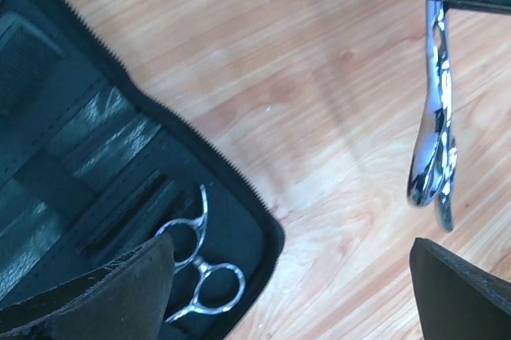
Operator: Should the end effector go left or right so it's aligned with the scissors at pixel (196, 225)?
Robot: Should be left.
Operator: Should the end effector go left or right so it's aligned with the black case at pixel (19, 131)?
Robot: Should be left.
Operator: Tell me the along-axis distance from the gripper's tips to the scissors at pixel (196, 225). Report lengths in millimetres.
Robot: 45 mm.
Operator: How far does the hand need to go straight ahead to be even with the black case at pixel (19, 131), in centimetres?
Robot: 5.5 cm in the pointing direction.
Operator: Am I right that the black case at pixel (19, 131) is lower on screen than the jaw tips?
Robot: No.
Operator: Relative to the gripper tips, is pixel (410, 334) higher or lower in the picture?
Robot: Pixel (410, 334) is lower in the picture.
